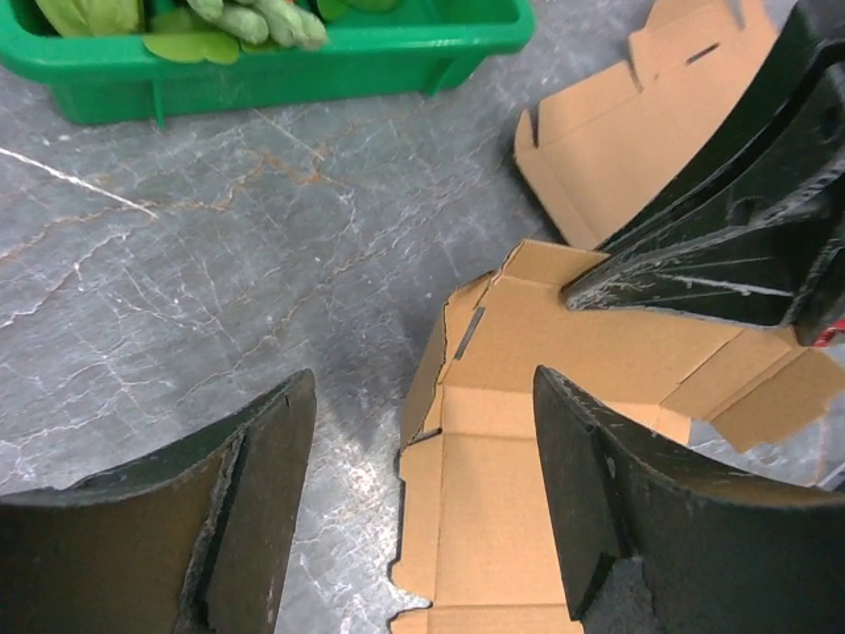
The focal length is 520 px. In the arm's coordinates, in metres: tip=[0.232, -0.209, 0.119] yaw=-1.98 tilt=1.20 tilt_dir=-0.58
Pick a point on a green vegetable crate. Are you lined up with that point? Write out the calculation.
Green vegetable crate: at (427, 45)
Where the gripper would land if lowered vertically: (332, 423)
Offset right in the image ~ 0.021 m
Offset up in the image ~ 0.173 m
Image right, in the arm's axes = (cos(yaw), sin(yaw)) = (cos(-1.98), sin(-1.98)) = (-0.398, -0.917)
Image up, in the arm's axes = (-sin(yaw), cos(yaw)) = (0.917, -0.398)
Move = offset right * image right + offset up * image up = 0.021 * (-0.398, -0.917) + 0.173 * (0.917, -0.398) = (0.150, -0.088) m
New position = tip + move = (0.232, -0.209) + (0.150, -0.088) = (0.382, -0.297) m
Distance to move = sqrt(0.150**2 + (-0.088)**2) = 0.174 m
Lined up (within 0.02 m)? 0.174 >= 0.02, so no
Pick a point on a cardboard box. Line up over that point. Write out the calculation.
Cardboard box: at (617, 135)
Where the gripper would land if lowered vertically: (332, 423)
Offset right in the image ~ 0.197 m
Offset up in the image ~ 0.214 m
Image right, in the arm's axes = (cos(yaw), sin(yaw)) = (cos(-1.98), sin(-1.98)) = (-0.398, -0.917)
Image up, in the arm's axes = (-sin(yaw), cos(yaw)) = (0.917, -0.398)
Move = offset right * image right + offset up * image up = 0.197 * (-0.398, -0.917) + 0.214 * (0.917, -0.398) = (0.118, -0.266) m
New position = tip + move = (0.232, -0.209) + (0.118, -0.266) = (0.350, -0.475) m
Distance to move = sqrt(0.118**2 + (-0.266)**2) = 0.291 m
Lined up already (within 0.02 m)? 0.291 >= 0.02, so no
